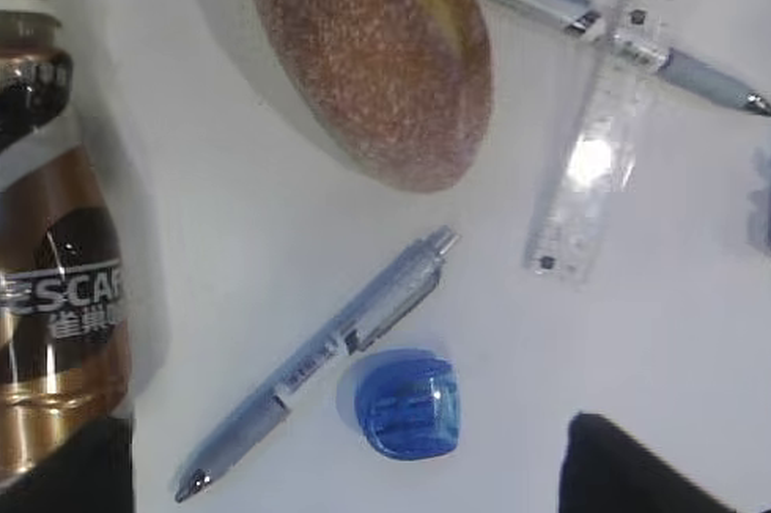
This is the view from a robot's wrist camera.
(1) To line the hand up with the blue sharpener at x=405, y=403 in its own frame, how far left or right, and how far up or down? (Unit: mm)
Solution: right 23, down 80
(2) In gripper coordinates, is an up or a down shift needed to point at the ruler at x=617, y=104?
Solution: up
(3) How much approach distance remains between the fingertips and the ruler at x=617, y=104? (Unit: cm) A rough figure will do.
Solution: 20
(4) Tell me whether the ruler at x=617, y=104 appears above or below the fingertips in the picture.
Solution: above
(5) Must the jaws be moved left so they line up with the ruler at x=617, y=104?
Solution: no
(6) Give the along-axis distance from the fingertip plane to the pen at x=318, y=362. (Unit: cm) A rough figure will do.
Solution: 16
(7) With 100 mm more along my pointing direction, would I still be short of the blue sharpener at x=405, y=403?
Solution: yes
